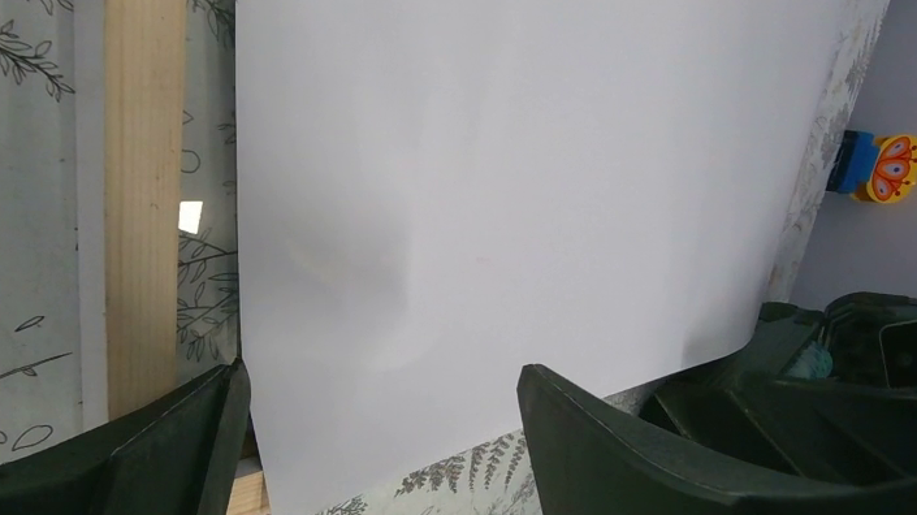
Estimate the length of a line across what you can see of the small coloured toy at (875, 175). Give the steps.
Actual span ≈ 5.8 cm
Endpoints: (872, 200), (880, 138)
Apparent span = √((880 - 872)² + (200 - 138)²) = 63 px
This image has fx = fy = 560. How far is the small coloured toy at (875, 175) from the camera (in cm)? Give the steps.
Depth = focal length · actual span / apparent span = 560 · 5.8 / 63 = 51.6 cm
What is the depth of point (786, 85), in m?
0.369
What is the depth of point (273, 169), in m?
0.151
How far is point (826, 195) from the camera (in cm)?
57.4
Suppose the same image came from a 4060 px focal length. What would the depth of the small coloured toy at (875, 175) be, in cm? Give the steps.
Depth = focal length · actual span / apparent span = 4060 · 5.8 / 63 = 373.8 cm
